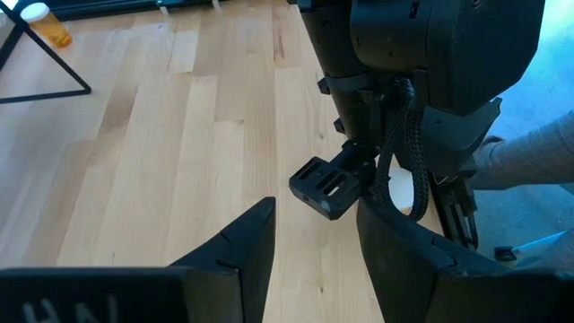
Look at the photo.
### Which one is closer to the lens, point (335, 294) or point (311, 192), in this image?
point (311, 192)

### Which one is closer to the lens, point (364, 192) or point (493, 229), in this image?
point (364, 192)

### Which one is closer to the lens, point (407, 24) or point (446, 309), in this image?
point (446, 309)

